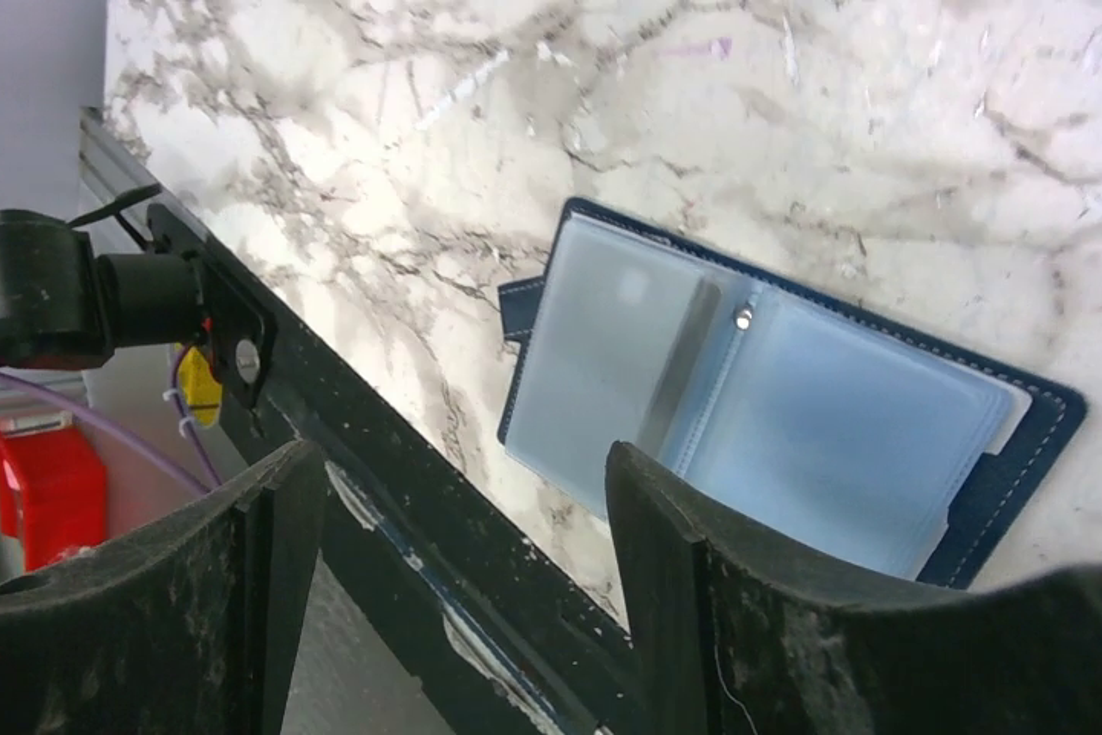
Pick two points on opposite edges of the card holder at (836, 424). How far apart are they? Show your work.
True size ≈ 15.9 cm
Edges: (504, 323), (1007, 520)
Apparent size = sqrt((1007 - 504)^2 + (520 - 323)^2) = 540 px
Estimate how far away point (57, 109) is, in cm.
60.8
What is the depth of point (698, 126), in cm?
20.4
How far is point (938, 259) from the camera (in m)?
0.164
